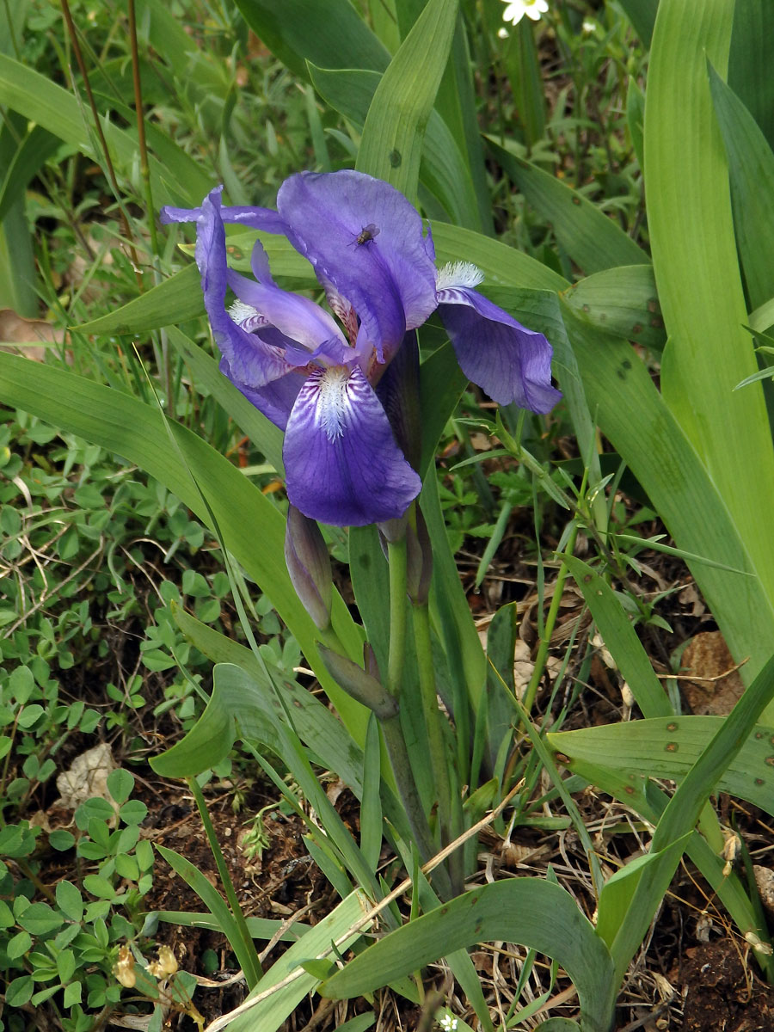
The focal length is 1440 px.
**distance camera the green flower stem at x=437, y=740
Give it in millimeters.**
Seen from the camera, the green flower stem at x=437, y=740 lies at a depth of 462 mm.

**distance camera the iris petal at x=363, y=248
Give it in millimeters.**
Seen from the camera, the iris petal at x=363, y=248 lies at a depth of 383 mm.

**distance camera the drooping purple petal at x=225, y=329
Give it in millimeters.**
Seen from the camera, the drooping purple petal at x=225, y=329 lies at a depth of 386 mm.

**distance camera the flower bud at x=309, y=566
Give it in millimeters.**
Seen from the camera, the flower bud at x=309, y=566 lies at a depth of 421 mm.

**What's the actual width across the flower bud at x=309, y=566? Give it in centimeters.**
The estimated width of the flower bud at x=309, y=566 is 1.2 cm.

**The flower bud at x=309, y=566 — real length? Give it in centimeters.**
The maximum extent of the flower bud at x=309, y=566 is roughly 3.7 cm.

